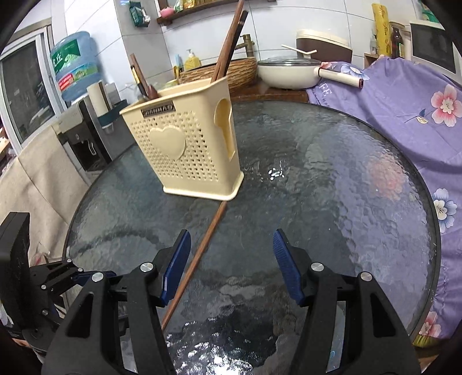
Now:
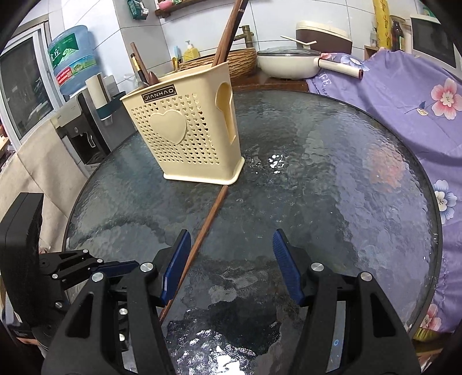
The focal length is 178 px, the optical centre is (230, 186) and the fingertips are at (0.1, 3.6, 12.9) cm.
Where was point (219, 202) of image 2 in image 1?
[218, 218]
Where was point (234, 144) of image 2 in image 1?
[233, 159]
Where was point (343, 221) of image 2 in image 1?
[341, 237]
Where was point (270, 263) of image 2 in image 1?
[267, 278]
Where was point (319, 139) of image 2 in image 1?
[318, 152]
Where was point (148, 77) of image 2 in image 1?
[147, 90]
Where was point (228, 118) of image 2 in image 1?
[227, 134]
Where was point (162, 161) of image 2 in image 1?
[161, 175]
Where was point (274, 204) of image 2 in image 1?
[272, 220]
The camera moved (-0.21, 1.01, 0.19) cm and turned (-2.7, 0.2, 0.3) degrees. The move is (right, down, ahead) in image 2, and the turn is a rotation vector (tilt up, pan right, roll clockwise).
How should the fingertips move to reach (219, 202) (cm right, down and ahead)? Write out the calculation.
Match in image 1: (218, 218)
Lens distortion: small
Corrected for the turn = (218, 218) rotated by (2.7, -0.2, -0.3) degrees = (218, 209)
Parallax in y = 209 - 202 = 7 px, too small to triangulate
Estimated depth ≈ 23.5 cm
Right of the camera = (x - centre x) · depth / focal length = (219 - 230) · 23.5 / 178 = -1.5 cm
Down from the camera = (y - centre y) · depth / focal length = (202 - 186) · 23.5 / 178 = 2.1 cm
Offset = (right, down, depth) - fingertips = (-1.5, 2.1, 23.5) - (0.1, 3.6, 12.9) = (-1.6, -1.5, 10.6) cm
Would closing now pinch that exact spot? no
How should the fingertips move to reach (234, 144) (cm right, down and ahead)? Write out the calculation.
Match in image 1: (233, 159)
Lens distortion: small
Corrected for the turn = (233, 159) rotated by (2.7, -0.2, -0.3) degrees = (232, 150)
Parallax in y = 150 - 144 = 6 px, too small to triangulate
Estimated depth ≈ 23.9 cm
Right of the camera ≈ 0.5 cm
Down from the camera ≈ -5.8 cm
Offset = (right, down, depth) - fingertips = (0.5, -5.8, 23.9) - (0.1, 3.6, 12.9) = (0.4, -9.4, 11.0) cm
Would closing now pinch that exact spot? no
